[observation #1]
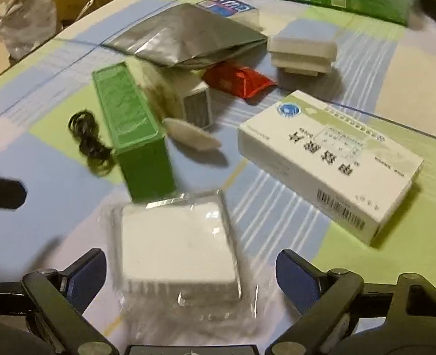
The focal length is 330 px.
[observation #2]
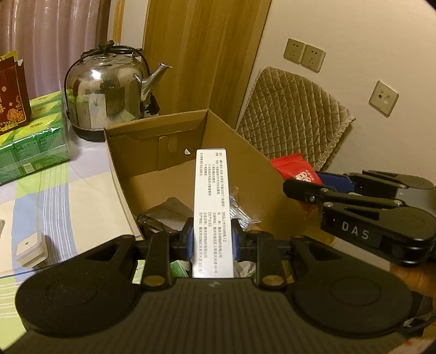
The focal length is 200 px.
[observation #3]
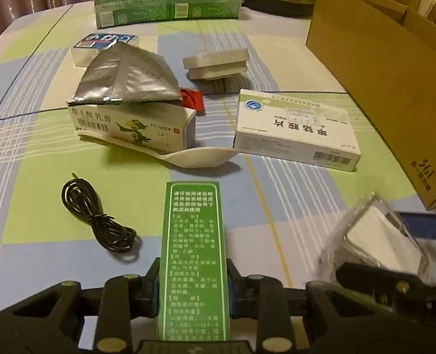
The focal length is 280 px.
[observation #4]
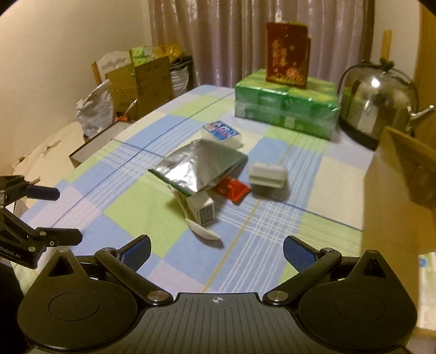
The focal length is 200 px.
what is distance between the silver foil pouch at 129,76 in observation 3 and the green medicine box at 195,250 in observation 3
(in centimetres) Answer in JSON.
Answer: {"result_cm": 14.7}
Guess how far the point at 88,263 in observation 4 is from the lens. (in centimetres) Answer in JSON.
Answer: {"result_cm": 7.4}
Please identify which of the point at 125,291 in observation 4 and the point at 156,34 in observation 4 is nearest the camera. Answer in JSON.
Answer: {"result": "point at 125,291 in observation 4"}
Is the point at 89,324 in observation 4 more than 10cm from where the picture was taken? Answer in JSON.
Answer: {"result": false}
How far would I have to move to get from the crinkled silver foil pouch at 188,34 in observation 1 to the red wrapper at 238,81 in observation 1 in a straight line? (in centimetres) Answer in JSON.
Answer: {"result_cm": 6.6}
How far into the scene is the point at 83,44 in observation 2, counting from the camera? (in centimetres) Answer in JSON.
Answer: {"result_cm": 89.3}
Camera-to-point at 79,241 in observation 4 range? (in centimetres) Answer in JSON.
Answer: {"result_cm": 28.3}
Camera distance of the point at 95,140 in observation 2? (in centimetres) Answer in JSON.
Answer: {"result_cm": 45.7}
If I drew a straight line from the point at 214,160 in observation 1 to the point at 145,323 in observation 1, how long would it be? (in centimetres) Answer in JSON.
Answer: {"result_cm": 13.5}
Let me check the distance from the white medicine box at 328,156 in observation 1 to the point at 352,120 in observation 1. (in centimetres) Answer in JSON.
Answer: {"result_cm": 4.7}
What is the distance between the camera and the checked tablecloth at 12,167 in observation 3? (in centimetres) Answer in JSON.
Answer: {"result_cm": 22.5}
